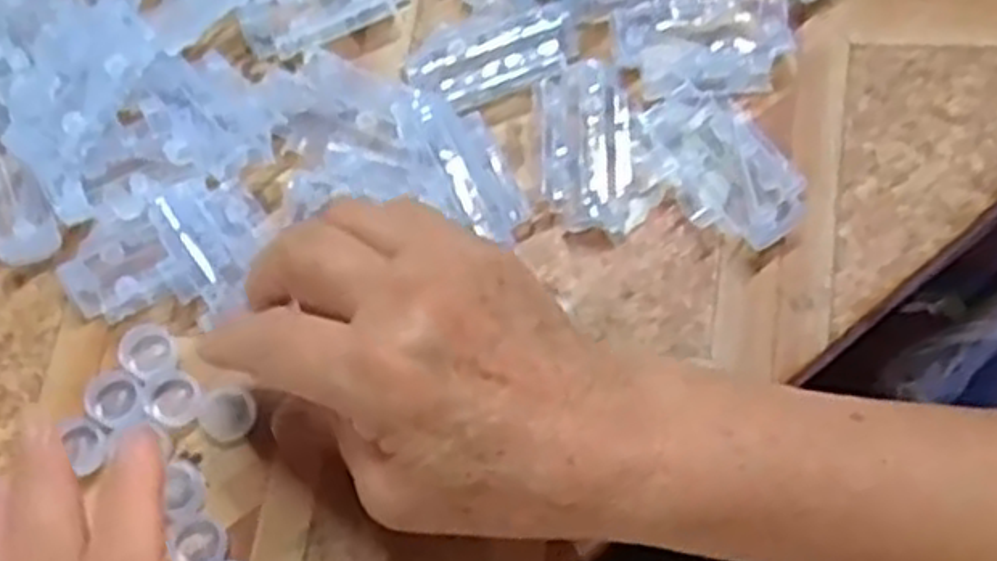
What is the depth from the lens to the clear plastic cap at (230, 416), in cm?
37.3
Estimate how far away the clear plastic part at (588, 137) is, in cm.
39.2
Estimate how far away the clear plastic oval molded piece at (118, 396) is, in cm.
37.6
